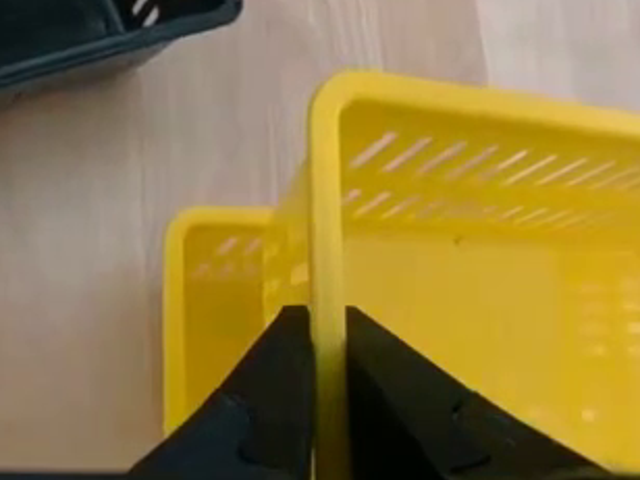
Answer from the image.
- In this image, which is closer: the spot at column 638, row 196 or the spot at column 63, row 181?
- The spot at column 638, row 196
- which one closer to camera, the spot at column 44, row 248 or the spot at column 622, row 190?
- The spot at column 622, row 190
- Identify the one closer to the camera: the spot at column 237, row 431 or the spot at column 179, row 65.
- The spot at column 237, row 431
